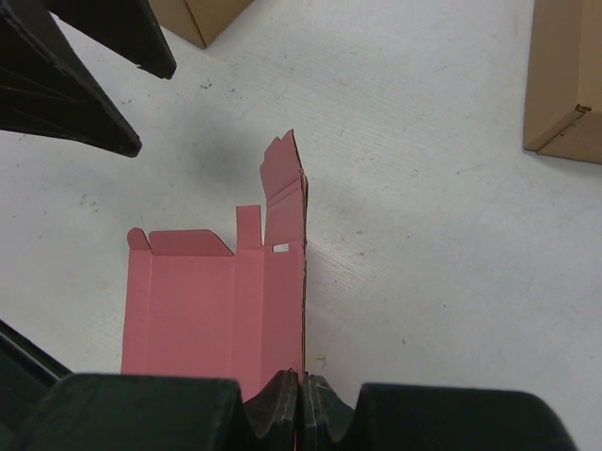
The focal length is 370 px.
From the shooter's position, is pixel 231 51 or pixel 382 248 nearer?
pixel 382 248

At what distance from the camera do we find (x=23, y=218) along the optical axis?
0.299 meters

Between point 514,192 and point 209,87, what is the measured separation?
0.248 m

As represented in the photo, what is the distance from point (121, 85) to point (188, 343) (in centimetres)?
21.5

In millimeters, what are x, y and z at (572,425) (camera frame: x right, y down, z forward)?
(189, 139, 254)

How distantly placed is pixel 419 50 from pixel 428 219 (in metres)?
0.133

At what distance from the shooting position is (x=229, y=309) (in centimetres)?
25.6

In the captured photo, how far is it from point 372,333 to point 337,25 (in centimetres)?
24.0

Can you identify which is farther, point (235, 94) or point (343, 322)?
point (235, 94)

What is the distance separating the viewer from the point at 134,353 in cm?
26.7

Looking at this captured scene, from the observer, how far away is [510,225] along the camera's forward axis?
269 mm

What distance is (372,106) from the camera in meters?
0.285

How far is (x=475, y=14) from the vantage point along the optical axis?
0.285m

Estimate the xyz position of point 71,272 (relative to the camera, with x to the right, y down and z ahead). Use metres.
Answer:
(-0.181, 0.039, 0.292)

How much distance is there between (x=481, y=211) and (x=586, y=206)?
0.075m

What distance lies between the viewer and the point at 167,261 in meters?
0.276

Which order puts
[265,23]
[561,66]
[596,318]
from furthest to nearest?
1. [265,23]
2. [596,318]
3. [561,66]

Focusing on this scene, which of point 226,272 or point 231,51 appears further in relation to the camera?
point 231,51

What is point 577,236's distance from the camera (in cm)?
26.5

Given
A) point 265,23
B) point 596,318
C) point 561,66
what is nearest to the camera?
point 561,66

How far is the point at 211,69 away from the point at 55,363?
26.1cm

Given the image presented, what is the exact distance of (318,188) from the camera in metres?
0.283

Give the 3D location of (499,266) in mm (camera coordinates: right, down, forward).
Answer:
(146, 31, 267)
